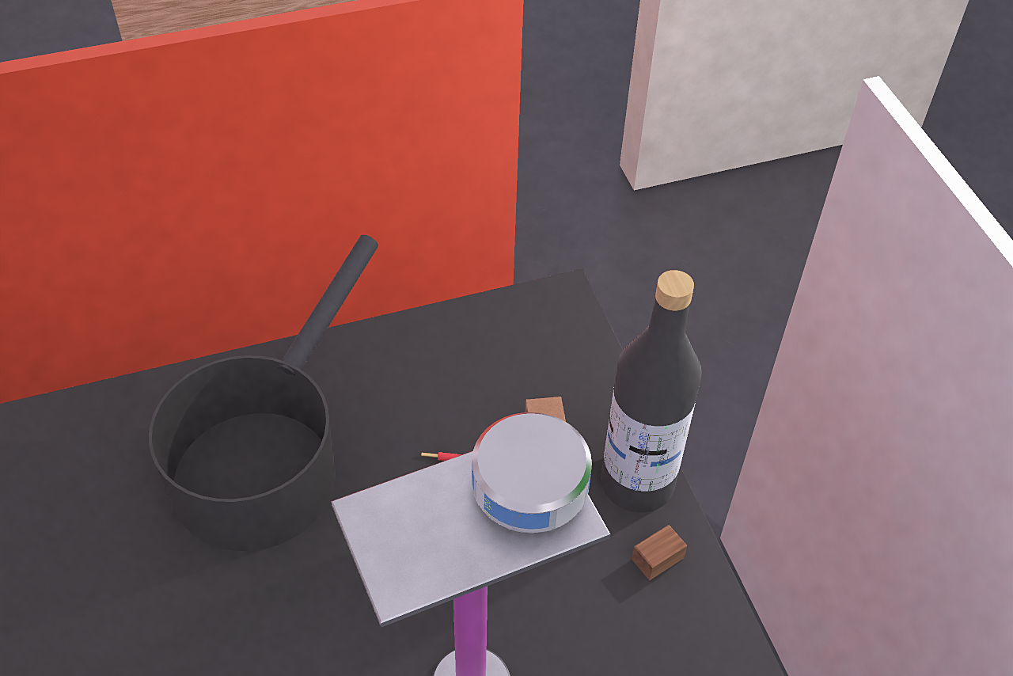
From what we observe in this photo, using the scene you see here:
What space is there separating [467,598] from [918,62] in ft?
6.958

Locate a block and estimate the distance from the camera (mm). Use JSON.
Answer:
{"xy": [658, 552], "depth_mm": 1146}

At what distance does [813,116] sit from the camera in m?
2.674

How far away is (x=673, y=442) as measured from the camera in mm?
1118

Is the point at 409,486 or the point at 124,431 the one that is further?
the point at 124,431

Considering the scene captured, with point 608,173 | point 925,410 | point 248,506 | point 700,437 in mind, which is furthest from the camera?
point 608,173

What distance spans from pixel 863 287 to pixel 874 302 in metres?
0.028

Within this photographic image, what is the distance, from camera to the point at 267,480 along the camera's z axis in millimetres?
1214

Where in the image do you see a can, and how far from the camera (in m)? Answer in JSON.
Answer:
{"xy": [531, 472], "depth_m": 0.840}

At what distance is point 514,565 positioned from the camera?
2.733 ft

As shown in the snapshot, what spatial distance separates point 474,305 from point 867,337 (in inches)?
19.07

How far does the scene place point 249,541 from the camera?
1153 millimetres

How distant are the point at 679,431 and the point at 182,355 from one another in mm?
866

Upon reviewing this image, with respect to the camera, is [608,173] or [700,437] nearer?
[700,437]

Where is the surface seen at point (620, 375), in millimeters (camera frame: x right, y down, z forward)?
(102, 34, 1075)

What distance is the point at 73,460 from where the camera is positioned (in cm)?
123.0

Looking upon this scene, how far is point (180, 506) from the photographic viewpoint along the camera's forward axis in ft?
3.735

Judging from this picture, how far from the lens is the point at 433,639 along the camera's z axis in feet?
3.653

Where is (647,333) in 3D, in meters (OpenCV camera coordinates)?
(0.123, -0.004, 1.044)
